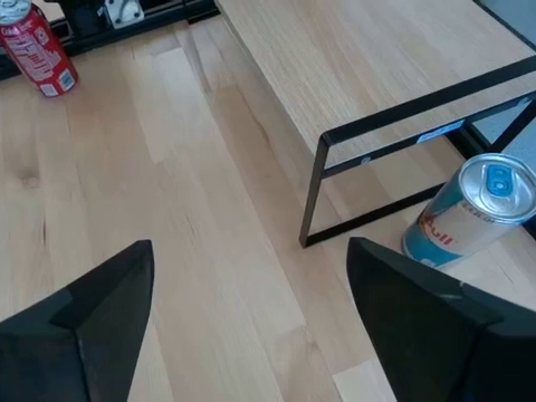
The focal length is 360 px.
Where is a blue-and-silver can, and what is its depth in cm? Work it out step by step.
Pixel: (478, 212)
Edge pixels: (443, 187), (495, 239)
Span in the image = √((495 − 443)² + (239 − 187)²) = 74 px
Real span ≈ 5.0 cm
Distance = focal length × real span ÷ span in the image = 360 × 5.0 ÷ 74 = 24.3 cm
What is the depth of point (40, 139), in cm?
49.2
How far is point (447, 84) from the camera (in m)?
0.275
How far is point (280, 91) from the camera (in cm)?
29.1
